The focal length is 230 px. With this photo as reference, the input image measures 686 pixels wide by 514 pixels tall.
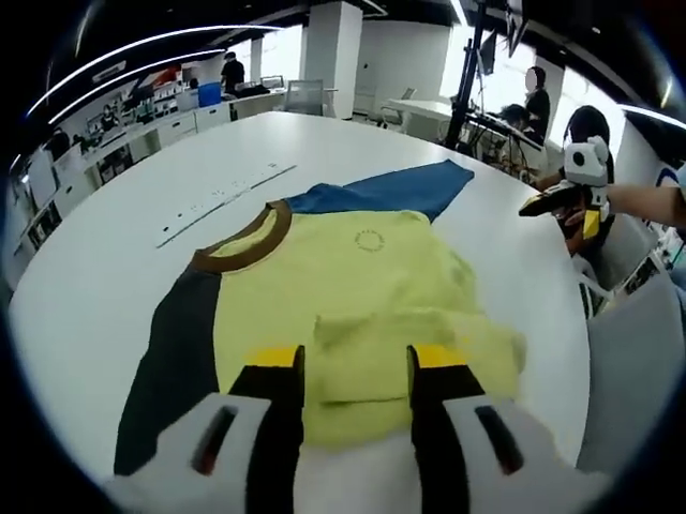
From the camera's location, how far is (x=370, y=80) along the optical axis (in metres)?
3.845

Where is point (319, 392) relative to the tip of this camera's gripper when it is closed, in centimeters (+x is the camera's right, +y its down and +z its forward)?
(-2.1, 4.9, 0.9)

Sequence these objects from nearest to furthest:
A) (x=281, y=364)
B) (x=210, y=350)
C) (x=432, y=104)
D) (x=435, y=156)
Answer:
1. (x=281, y=364)
2. (x=210, y=350)
3. (x=435, y=156)
4. (x=432, y=104)

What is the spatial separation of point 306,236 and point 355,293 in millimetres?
93

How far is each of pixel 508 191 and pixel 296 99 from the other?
271.2 cm

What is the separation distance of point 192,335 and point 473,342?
229 millimetres

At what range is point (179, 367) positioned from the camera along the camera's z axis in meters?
0.124

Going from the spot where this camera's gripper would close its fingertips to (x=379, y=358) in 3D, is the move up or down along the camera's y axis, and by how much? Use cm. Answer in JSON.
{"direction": "down", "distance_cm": 2.8}

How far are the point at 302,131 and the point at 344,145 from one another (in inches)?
7.30

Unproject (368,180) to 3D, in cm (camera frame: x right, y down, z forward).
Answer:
(2.5, -11.9, 37.2)

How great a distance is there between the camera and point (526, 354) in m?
0.160

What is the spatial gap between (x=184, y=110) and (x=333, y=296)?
2863 mm

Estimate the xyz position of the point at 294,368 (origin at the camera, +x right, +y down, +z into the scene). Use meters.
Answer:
(-0.025, 0.050, 0.084)

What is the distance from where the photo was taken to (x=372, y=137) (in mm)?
595

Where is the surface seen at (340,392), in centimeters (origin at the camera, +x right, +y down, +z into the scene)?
(-0.9, 9.9, 13.4)

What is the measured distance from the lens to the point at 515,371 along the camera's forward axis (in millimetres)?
121

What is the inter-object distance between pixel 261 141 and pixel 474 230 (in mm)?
541

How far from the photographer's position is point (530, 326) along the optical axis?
0.185 m

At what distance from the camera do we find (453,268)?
0.694ft

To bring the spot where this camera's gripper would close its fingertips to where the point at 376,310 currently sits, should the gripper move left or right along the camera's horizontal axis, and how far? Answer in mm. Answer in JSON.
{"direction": "right", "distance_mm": 22}

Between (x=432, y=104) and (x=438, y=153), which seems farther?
(x=432, y=104)

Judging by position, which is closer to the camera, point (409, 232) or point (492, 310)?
point (492, 310)

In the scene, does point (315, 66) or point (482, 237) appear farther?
point (315, 66)

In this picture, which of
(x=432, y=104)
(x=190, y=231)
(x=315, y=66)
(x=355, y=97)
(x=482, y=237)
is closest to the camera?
(x=190, y=231)

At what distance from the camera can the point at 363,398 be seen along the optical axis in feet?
0.432

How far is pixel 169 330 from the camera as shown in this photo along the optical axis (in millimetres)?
143

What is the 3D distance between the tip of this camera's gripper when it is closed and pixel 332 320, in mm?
48
